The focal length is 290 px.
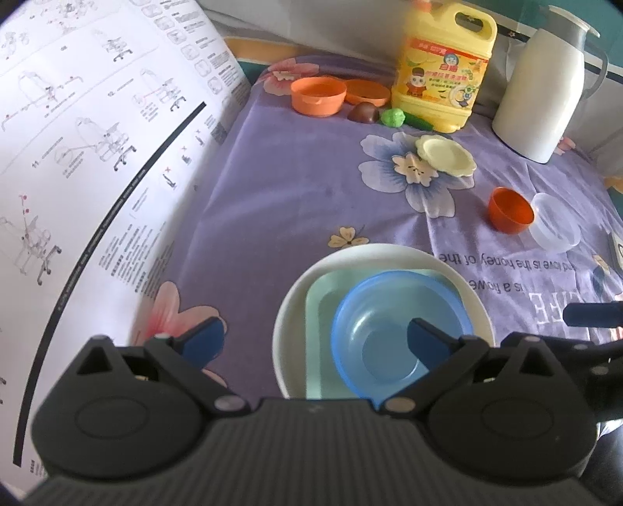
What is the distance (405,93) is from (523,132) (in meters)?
0.242

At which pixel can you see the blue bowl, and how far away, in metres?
[389, 331], 0.221 metres

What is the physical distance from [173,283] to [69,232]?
0.125 meters

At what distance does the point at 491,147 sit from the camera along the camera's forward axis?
16.60 inches

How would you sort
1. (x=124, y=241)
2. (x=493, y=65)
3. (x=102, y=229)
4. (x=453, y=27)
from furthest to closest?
(x=493, y=65) > (x=453, y=27) > (x=124, y=241) > (x=102, y=229)

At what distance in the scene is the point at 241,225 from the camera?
30.4 cm

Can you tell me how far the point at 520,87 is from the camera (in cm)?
36.1

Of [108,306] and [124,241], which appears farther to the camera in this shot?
[124,241]

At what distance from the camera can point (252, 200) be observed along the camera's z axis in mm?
324

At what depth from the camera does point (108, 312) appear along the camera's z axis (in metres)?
0.231

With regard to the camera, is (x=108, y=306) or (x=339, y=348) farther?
(x=108, y=306)

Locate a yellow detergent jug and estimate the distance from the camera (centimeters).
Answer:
(444, 66), 35.8 centimeters

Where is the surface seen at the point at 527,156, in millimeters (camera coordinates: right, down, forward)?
(411, -182, 424)

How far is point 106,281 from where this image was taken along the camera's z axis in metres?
0.237

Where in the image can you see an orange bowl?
(318, 95)

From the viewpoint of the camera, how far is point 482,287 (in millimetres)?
264

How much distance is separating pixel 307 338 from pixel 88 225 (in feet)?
0.803

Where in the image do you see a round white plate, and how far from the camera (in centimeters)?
[288, 323], 22.6 centimeters

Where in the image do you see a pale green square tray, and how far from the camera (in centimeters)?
(323,311), 24.2 centimeters

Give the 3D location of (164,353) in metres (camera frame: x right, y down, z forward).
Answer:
(-0.048, 0.033, 0.080)

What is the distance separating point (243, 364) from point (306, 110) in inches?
14.87

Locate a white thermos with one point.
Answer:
[541,89]

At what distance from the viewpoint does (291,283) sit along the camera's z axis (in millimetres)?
268
